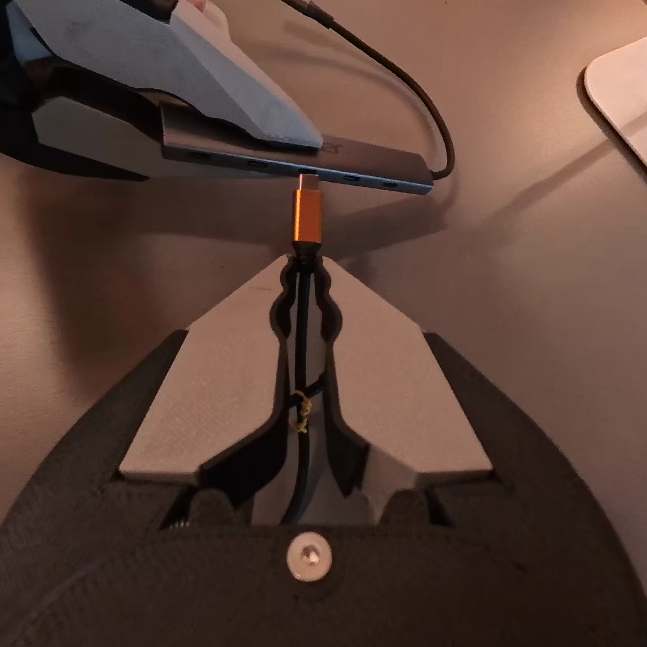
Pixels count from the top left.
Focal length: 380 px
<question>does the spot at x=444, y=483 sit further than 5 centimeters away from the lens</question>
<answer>yes</answer>
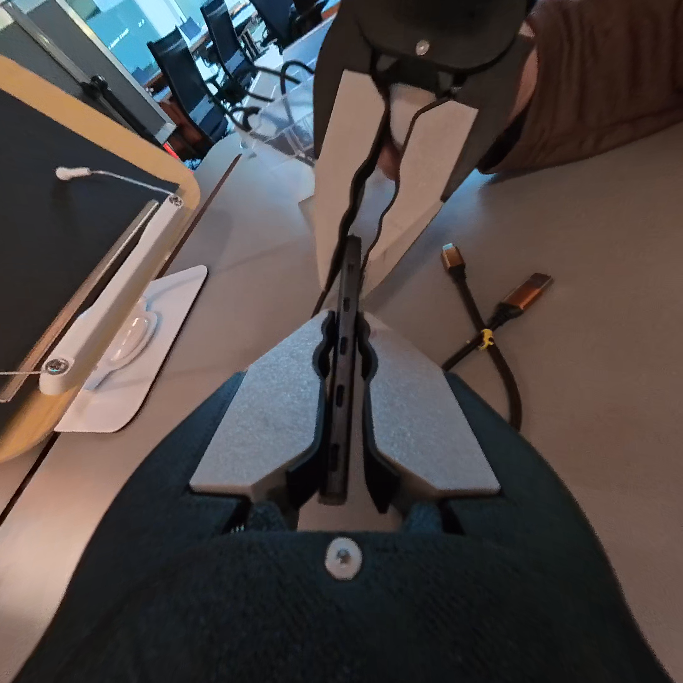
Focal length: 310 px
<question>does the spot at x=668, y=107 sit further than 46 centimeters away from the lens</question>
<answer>no</answer>
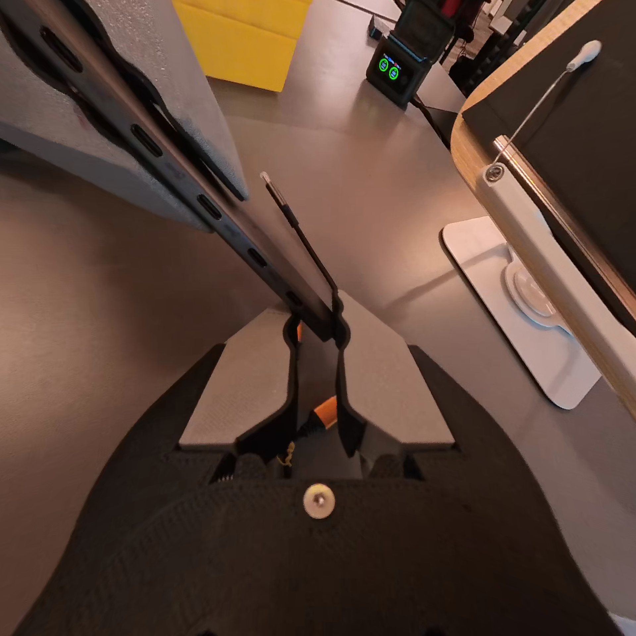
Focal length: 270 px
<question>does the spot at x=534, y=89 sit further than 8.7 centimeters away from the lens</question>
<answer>yes</answer>
